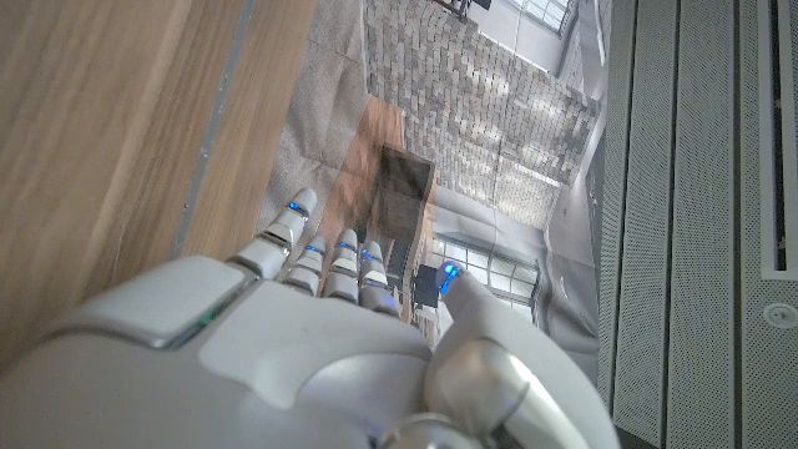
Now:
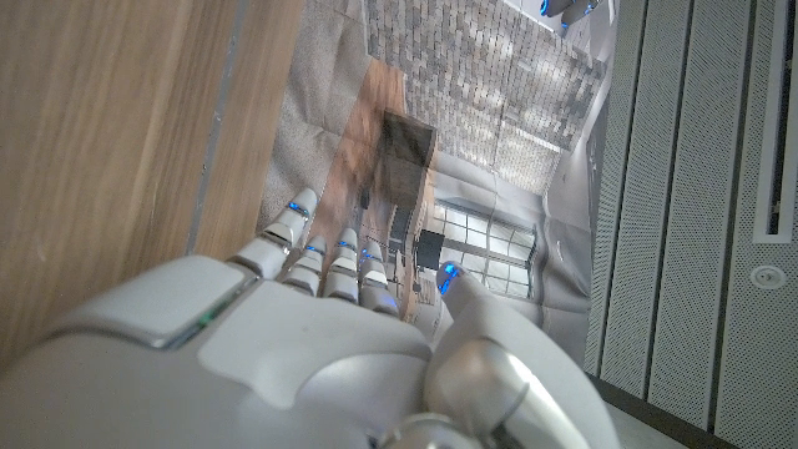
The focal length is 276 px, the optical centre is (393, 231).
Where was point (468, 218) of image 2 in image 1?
[468, 253]
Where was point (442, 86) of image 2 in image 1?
[439, 122]
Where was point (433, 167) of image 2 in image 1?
[431, 201]
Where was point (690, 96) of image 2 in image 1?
[683, 133]
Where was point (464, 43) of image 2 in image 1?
[461, 82]
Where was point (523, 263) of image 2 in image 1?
[526, 301]
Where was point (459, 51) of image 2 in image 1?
[457, 90]
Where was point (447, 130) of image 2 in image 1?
[445, 164]
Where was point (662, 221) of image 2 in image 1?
[666, 255]
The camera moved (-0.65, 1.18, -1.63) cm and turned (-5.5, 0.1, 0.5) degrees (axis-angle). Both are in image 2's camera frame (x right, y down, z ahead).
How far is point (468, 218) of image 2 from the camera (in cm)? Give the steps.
Same point in image 1: (468, 253)
Lens distortion: small
With the camera's turn undone = (468, 253) rotated by (5.5, -0.1, -0.5) degrees = (467, 226)
Shift in y = 226 - 218 = 8 px, too small to triangulate
Depth ~ 63.3 cm
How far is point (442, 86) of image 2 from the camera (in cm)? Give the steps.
Same point in image 1: (439, 122)
Lens distortion: small, but non-square pixels can throw off triangulation
Depth ~ 62.3 cm
